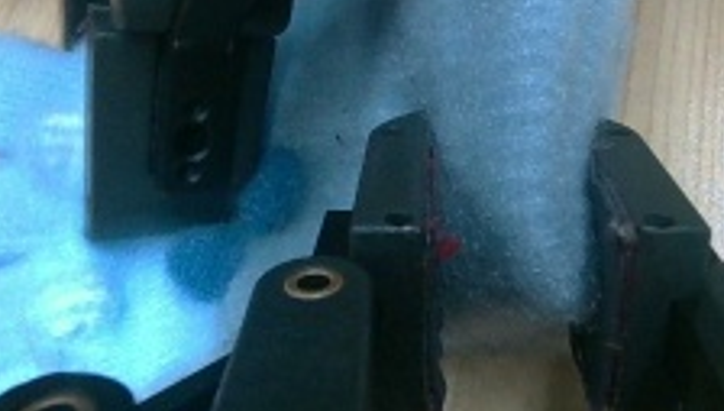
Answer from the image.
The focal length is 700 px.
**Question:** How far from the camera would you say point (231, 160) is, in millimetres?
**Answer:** about 101 mm

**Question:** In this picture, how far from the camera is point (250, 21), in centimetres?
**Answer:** about 9.2 cm

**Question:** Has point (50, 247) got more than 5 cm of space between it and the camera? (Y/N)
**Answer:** Y

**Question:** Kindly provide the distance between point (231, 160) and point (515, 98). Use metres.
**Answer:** about 0.042 m

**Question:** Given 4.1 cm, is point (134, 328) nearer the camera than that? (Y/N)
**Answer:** N

